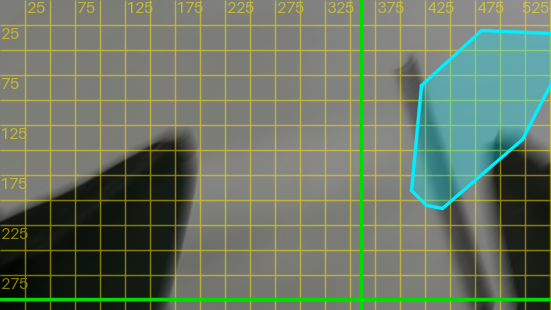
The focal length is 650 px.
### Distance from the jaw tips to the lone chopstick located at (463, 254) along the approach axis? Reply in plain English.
About 3.1 centimetres.

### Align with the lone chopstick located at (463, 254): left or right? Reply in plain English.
My answer: right.

